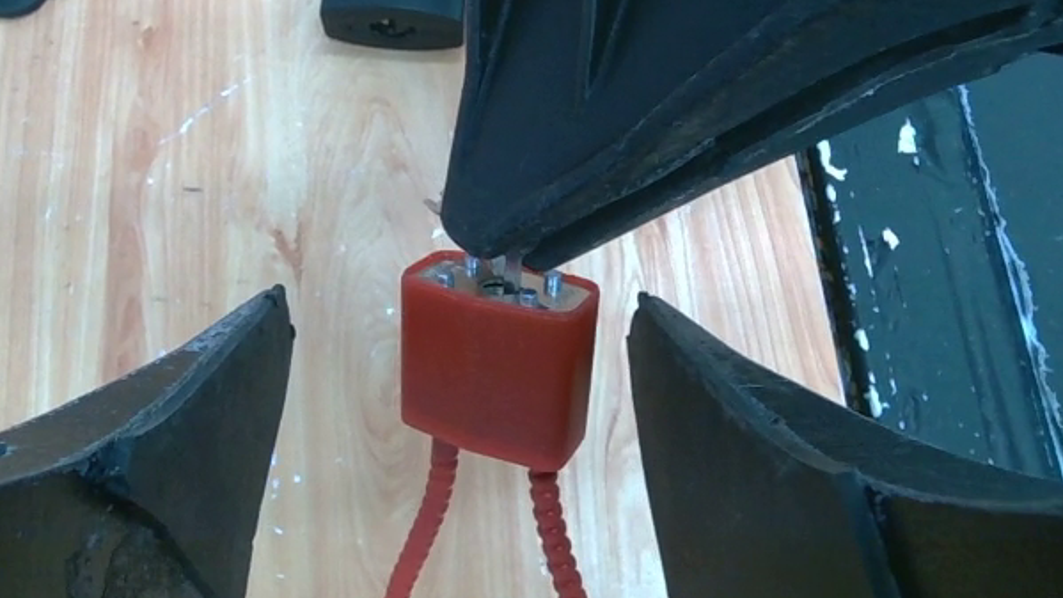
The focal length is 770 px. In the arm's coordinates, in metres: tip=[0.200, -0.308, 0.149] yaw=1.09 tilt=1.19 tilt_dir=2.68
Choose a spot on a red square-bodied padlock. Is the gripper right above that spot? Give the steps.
Red square-bodied padlock: pixel (499, 345)
Spot straight below the gripper: (460, 309)
Gap right in the picture ≈ 0.007 m
Gap up in the picture ≈ -0.010 m
Picture right, in the arm's axes = (cos(yaw), sin(yaw)) = (cos(1.09), sin(1.09)) = (0.462, 0.887)
Picture up, in the arm's axes = (-sin(yaw), cos(yaw)) = (-0.887, 0.462)
Move = gap right × picture right + gap up × picture up = 0.007 × (0.462, 0.887) + (-0.010) × (-0.887, 0.462) = (0.012, 0.002) m
New position = tip + move = (0.200, -0.308) + (0.012, 0.002) = (0.212, -0.306) m
Length of the move = √(0.012² + 0.002²) = 0.012 m
Lined up (within 0.02 m)? 0.012 < 0.02, so yes
